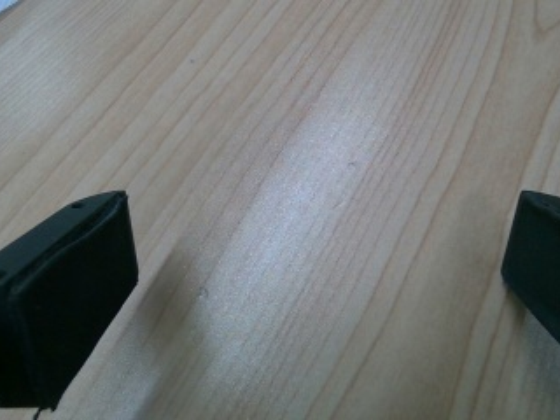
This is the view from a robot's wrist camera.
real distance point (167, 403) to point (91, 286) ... 1.6 inches
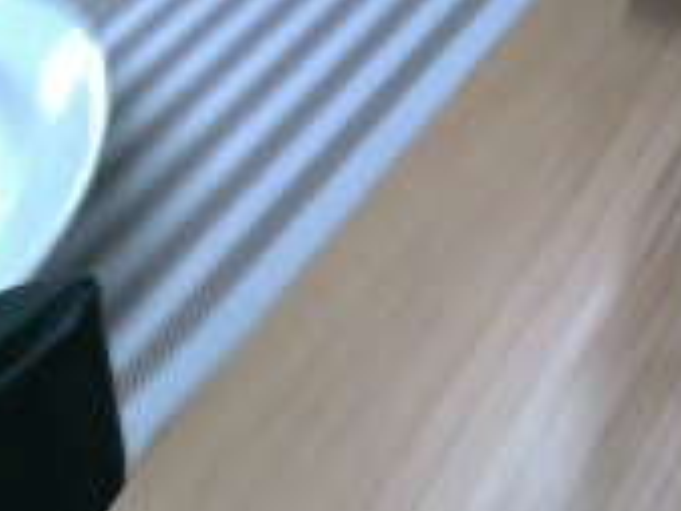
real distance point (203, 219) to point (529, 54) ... 5.0 inches
